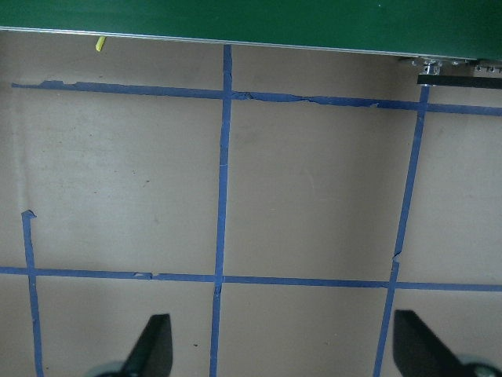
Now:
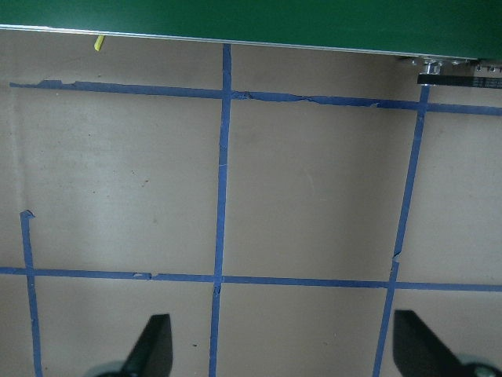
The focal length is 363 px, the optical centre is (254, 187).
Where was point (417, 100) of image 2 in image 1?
[417, 100]
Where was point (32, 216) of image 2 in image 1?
[33, 216]
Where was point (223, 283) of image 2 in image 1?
[223, 283]
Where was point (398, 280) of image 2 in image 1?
[398, 280]
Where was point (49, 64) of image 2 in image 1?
[50, 65]
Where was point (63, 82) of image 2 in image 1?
[64, 83]
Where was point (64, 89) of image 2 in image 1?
[66, 89]
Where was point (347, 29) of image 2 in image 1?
[347, 30]
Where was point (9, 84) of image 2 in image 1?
[11, 85]
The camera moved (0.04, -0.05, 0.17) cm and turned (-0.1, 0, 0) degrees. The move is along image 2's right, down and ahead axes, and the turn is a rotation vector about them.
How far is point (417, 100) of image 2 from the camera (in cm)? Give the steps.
Match in image 1: (417, 100)
Lens distortion: small
Without the rotation = (417, 100) rotated by (0.1, 0, 0) degrees = (417, 99)
Parallax in y = 99 - 100 = -1 px, too small to triangulate
Depth by eye ≈ 43.8 cm
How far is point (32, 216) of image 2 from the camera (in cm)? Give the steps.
Match in image 1: (33, 216)
Lens distortion: small
Without the rotation = (33, 216) rotated by (0.1, 0, 0) degrees = (33, 215)
Parallax in x = 33 - 32 = 1 px, too small to triangulate
Depth by eye ≈ 45.5 cm
